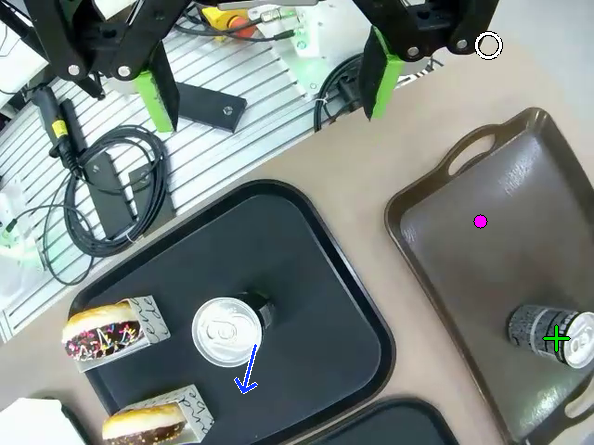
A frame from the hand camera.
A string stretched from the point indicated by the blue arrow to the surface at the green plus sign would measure 0.32 meters.
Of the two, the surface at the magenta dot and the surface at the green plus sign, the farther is the surface at the magenta dot.
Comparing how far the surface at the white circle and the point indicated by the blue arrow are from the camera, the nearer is the point indicated by the blue arrow.
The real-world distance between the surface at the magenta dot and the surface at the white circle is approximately 0.27 meters.
